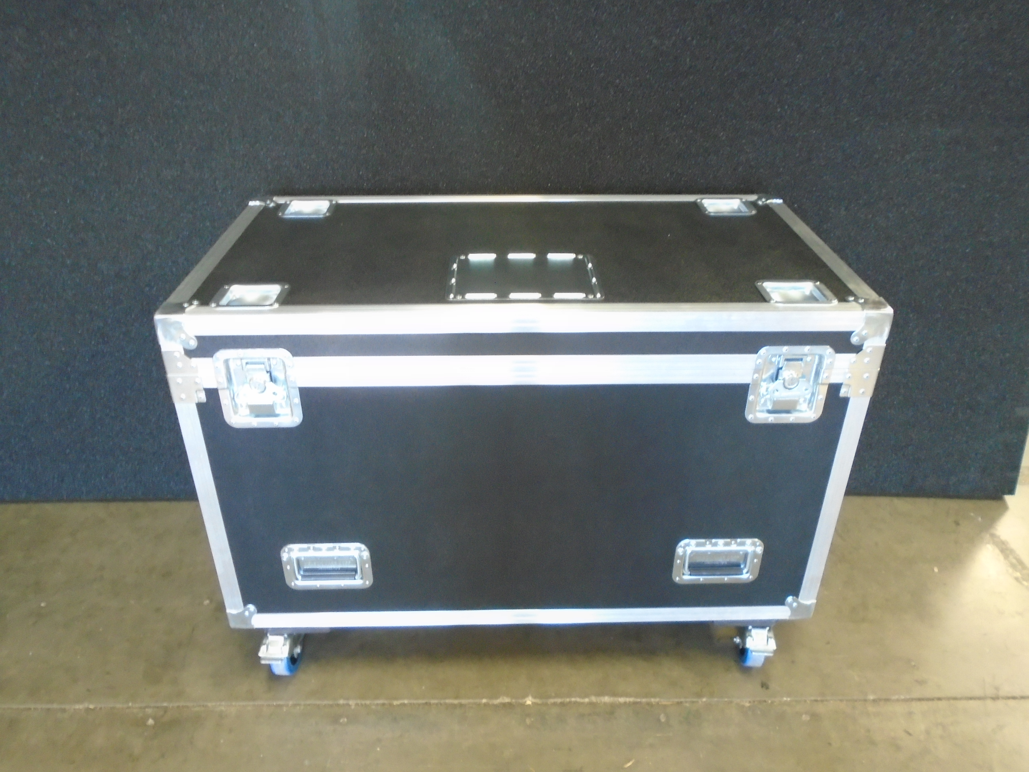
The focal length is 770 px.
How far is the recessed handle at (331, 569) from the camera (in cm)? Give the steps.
Edge pixels: (282, 565), (370, 564)
Physical size: about 14.4 cm
Size in pixels = sqrt((370 - 282)^2 + (565 - 564)^2) = 88 px
Depth = focal length * physical size / size in pixels = 770 * 14.4 / 88 = 126.0 cm
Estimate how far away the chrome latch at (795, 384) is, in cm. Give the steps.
Edge pixels: (751, 384), (828, 384)
Physical size: about 11.0 cm
Size in pixels = 828 - 751 = 77 px
Depth = focal length * physical size / size in pixels = 770 * 11.0 / 77 = 110.0 cm
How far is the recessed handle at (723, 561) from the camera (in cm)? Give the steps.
Edge pixels: (674, 561), (760, 560)
Physical size: about 14.3 cm
Size in pixels = sqrt((760 - 674)^2 + (561 - 560)^2) = 86 px
Depth = focal length * physical size / size in pixels = 770 * 14.3 / 86 = 128.0 cm
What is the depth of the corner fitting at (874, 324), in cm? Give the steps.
Edge pixels: (878, 297), (858, 345)
Physical size: about 7.1 cm
Size in pixels = sqrt((878 - 858)^2 + (345 - 297)^2) = 52 px
Depth = focal length * physical size / size in pixels = 770 * 7.1 / 52 = 105.1 cm
